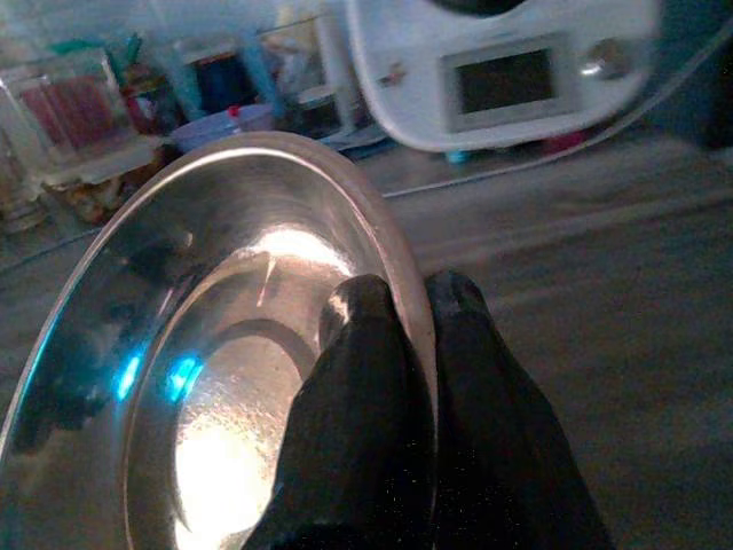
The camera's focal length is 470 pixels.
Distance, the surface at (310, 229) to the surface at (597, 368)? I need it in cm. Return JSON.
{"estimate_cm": 14.2}
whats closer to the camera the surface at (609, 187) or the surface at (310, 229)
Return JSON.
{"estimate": "surface at (310, 229)"}
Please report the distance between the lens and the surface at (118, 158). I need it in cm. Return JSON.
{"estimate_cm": 54.5}
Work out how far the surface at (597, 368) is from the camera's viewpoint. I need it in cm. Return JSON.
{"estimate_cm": 20.0}
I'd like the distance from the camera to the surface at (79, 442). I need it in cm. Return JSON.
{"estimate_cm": 16.9}
